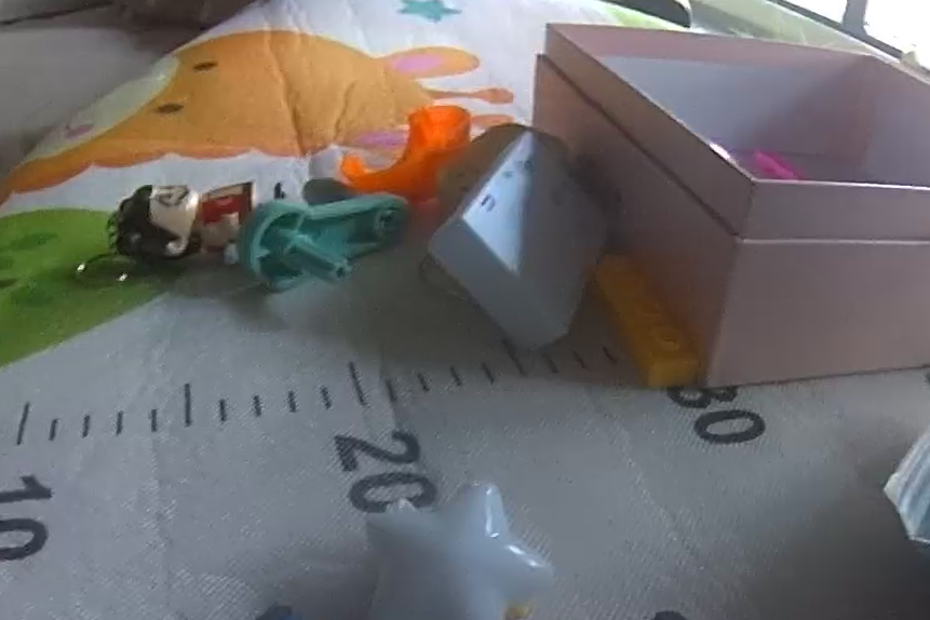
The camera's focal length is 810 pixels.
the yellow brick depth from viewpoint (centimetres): 24.9
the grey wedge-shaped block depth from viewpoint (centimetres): 23.8
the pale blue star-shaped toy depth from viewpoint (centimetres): 15.7
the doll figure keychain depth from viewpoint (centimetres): 27.3
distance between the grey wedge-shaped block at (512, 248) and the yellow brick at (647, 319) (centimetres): 4.8
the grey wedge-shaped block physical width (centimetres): 5.0
